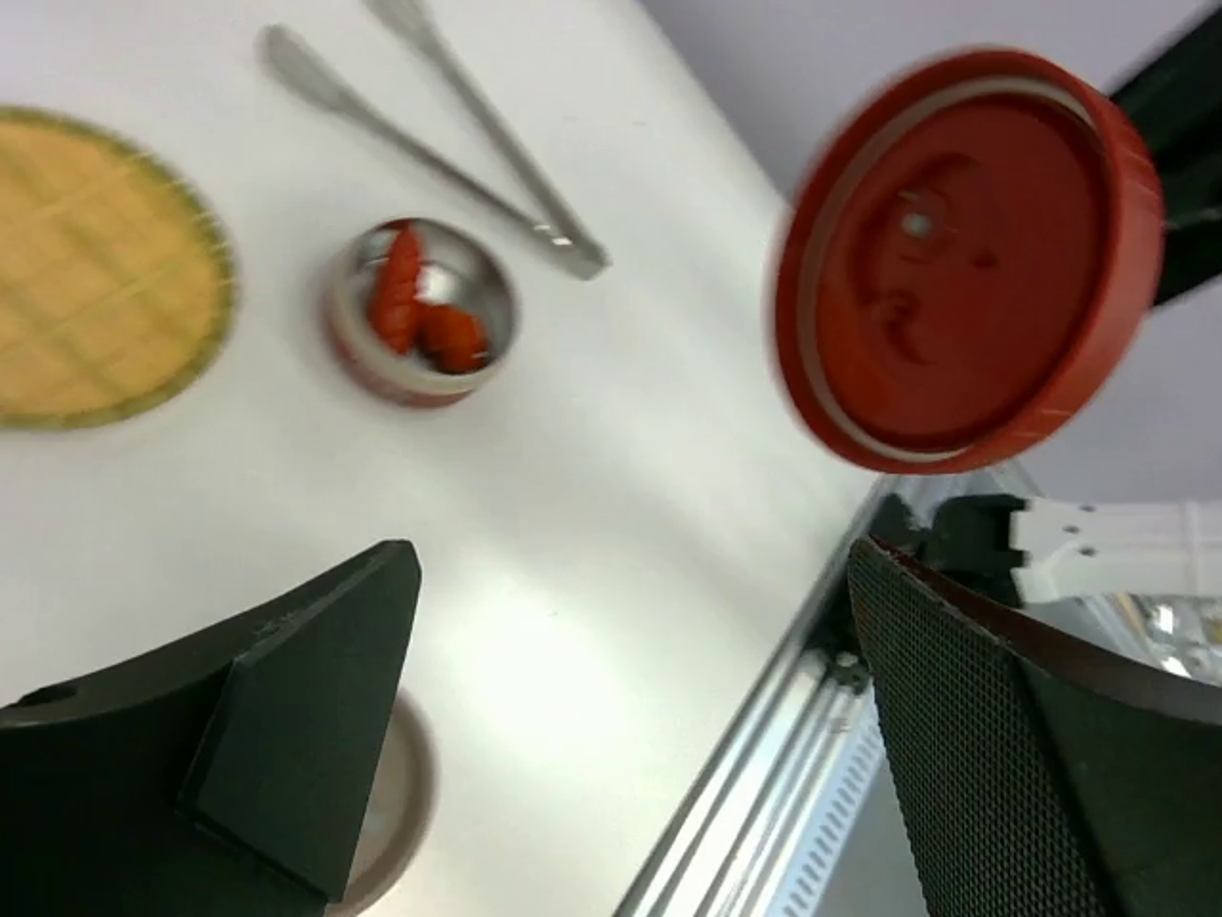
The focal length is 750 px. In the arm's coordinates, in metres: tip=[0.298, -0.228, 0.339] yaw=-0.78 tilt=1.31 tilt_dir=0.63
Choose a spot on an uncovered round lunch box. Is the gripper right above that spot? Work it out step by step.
Uncovered round lunch box: at (501, 302)
Going straight down, the gripper lands at: (322, 688)
Gap right in the image ~ 0.067 m
Gap up in the image ~ 0.245 m
Image right, in the arm's axes = (cos(yaw), sin(yaw)) = (cos(-0.78), sin(-0.78)) = (0.711, -0.703)
Image up, in the arm's axes = (-sin(yaw), cos(yaw)) = (0.703, 0.711)
Move = gap right * image right + gap up * image up = 0.067 * (0.711, -0.703) + 0.245 * (0.703, 0.711) = (0.220, 0.127) m
New position = tip + move = (0.298, -0.228) + (0.220, 0.127) = (0.518, -0.101) m
Length of the move = sqrt(0.220**2 + 0.127**2) = 0.254 m
Lined up (within 0.02 m)? 0.254 >= 0.02, so no
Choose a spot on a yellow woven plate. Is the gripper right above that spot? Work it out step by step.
Yellow woven plate: at (94, 268)
Going straight down, the gripper lands at: (322, 688)
Gap right in the image ~ -0.153 m
Gap up in the image ~ 0.206 m
Image right, in the arm's axes = (cos(yaw), sin(yaw)) = (cos(-0.78), sin(-0.78)) = (0.711, -0.703)
Image up, in the arm's axes = (-sin(yaw), cos(yaw)) = (0.703, 0.711)
Move = gap right * image right + gap up * image up = -0.153 * (0.711, -0.703) + 0.206 * (0.703, 0.711) = (0.036, 0.254) m
New position = tip + move = (0.298, -0.228) + (0.036, 0.254) = (0.334, 0.026) m
Length of the move = sqrt(0.036**2 + 0.254**2) = 0.257 m
Lined up (within 0.02 m)? 0.257 >= 0.02, so no
